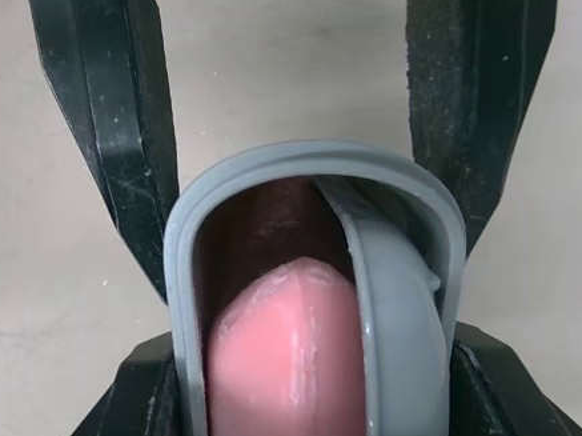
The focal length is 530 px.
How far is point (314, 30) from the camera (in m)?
0.188
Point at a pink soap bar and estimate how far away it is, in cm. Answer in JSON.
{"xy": [285, 358], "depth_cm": 6.2}
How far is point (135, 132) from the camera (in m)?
0.075
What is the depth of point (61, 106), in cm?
7.6
